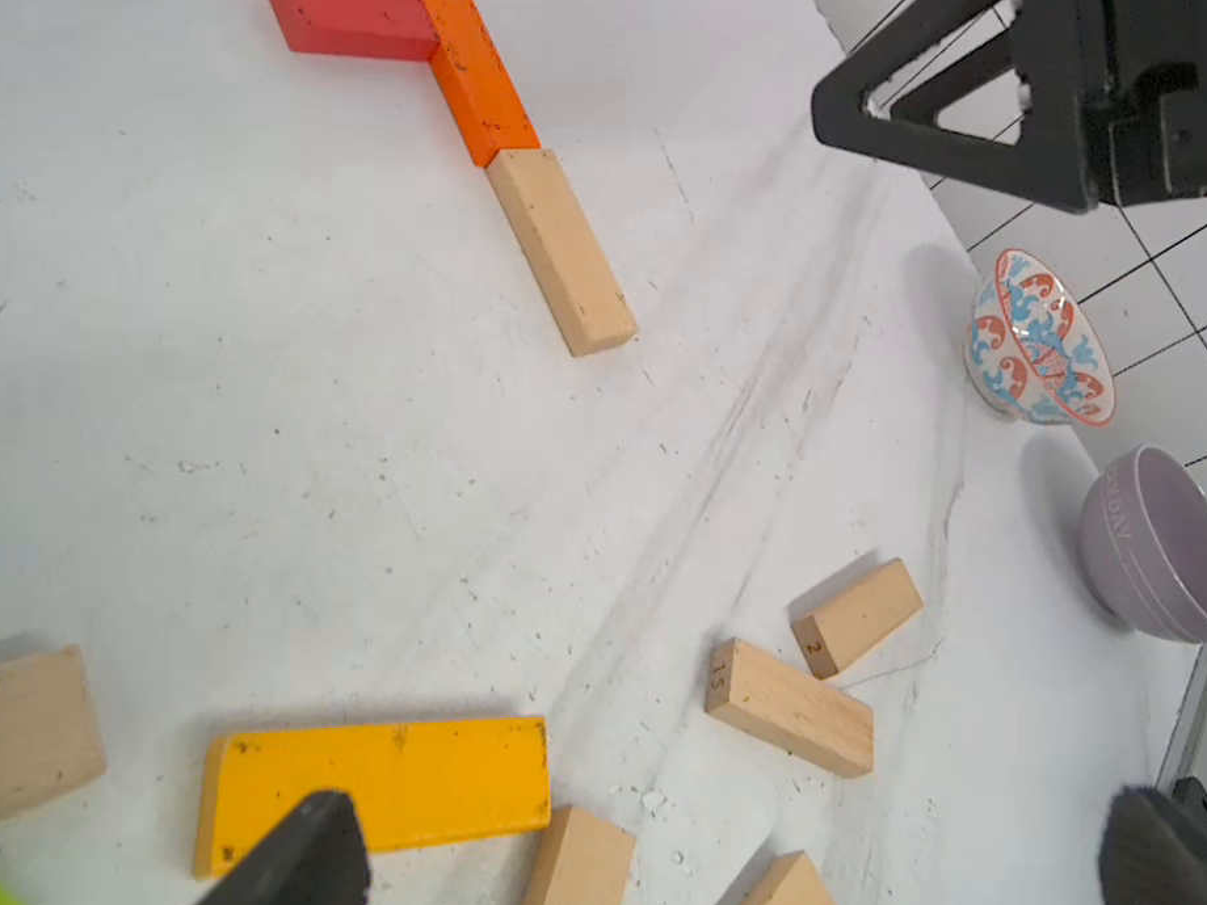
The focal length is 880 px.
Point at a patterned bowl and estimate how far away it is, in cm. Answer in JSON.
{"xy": [1039, 375], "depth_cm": 55.5}
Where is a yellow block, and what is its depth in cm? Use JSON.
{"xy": [436, 779], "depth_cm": 24.5}
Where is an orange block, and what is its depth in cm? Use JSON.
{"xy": [471, 70], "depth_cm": 38.7}
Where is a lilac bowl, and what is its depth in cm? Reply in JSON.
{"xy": [1135, 517], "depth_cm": 51.2}
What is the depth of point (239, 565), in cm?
25.1
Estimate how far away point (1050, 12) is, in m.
0.199
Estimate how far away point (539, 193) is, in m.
0.379
